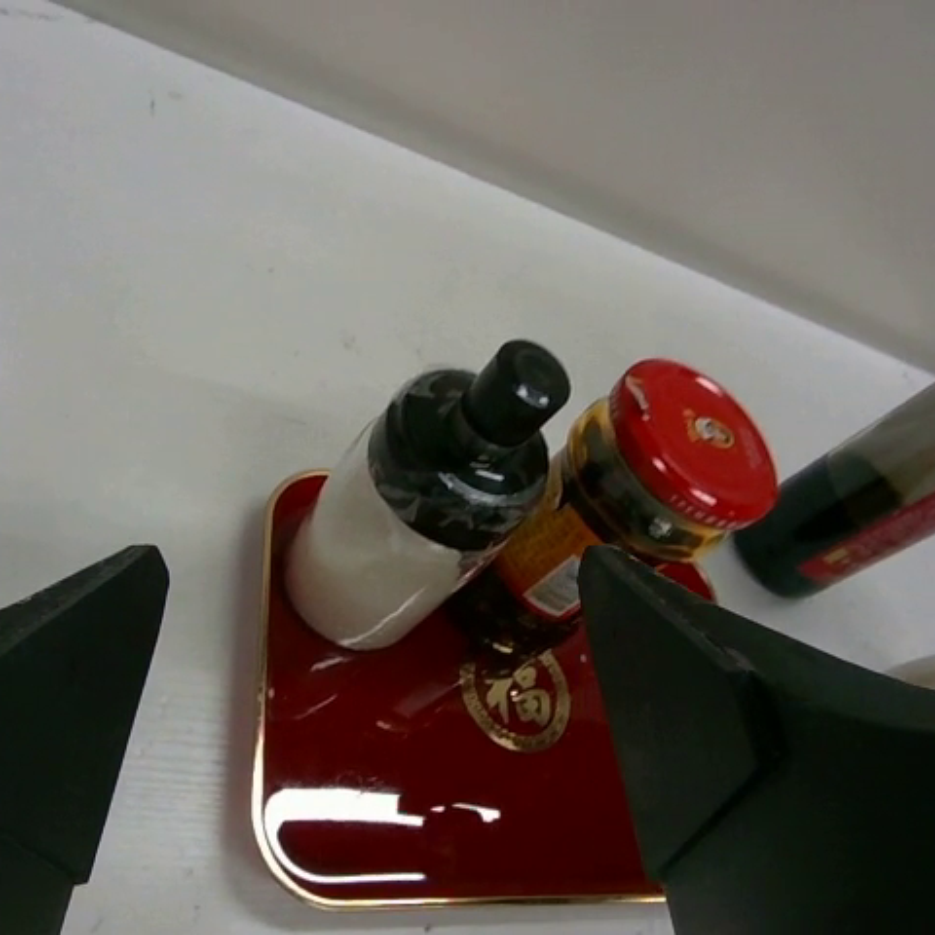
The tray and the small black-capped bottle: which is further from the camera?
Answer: the tray
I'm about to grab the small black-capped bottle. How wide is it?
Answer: 6 centimetres
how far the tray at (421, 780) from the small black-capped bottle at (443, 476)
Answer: 13 centimetres
